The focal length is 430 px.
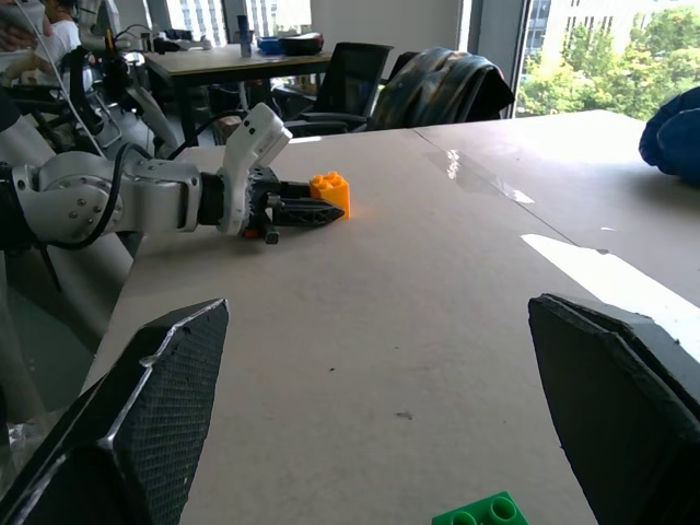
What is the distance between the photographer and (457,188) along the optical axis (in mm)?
512

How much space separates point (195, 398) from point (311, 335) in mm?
219

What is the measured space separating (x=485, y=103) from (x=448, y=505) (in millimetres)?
989

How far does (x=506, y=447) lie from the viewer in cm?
21.7

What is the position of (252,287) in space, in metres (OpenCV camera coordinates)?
(-0.074, 0.021, 0.349)

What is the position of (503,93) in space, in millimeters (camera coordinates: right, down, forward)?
(367, -385, 988)

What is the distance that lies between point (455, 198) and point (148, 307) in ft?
1.100

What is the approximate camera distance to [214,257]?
38.9cm

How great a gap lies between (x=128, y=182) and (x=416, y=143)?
0.453 metres

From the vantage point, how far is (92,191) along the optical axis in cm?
32.8

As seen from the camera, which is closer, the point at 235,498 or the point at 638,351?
the point at 638,351

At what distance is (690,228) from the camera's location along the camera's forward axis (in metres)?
0.402

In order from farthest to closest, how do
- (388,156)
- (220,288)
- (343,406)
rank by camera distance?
(388,156)
(220,288)
(343,406)

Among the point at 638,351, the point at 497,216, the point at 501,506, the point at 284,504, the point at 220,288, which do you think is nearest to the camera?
the point at 638,351

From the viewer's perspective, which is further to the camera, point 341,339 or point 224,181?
point 224,181

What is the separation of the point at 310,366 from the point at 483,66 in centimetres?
88.0

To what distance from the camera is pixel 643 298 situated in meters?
0.316

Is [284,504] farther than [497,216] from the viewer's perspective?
No

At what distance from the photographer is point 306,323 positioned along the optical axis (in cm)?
30.9

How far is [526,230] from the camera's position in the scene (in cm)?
41.4

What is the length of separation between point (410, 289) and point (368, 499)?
0.171 metres

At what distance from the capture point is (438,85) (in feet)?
3.265

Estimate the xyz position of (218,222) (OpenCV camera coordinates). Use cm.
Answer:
(-11.5, -3.5, 39.5)
